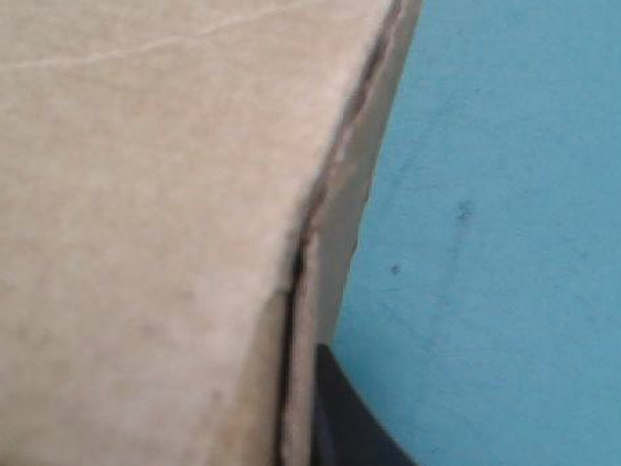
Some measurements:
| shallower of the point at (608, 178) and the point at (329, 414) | the point at (329, 414) |
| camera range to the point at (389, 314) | 0.263 meters |
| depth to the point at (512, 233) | 0.272 meters |
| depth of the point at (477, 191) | 0.279 meters |
